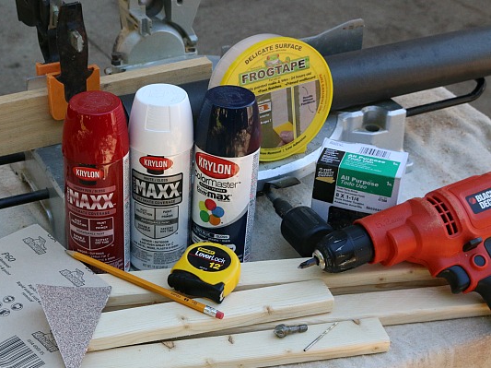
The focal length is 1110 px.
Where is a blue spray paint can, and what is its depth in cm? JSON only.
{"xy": [226, 169], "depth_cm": 114.6}
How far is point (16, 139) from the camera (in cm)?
131.0
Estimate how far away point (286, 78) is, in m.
1.305
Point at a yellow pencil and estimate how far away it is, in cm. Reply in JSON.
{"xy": [146, 285], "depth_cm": 116.1}
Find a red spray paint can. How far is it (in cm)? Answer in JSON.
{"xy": [97, 178], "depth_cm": 113.3}
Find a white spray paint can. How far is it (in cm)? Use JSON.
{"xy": [159, 174], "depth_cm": 115.4}
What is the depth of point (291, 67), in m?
1.304
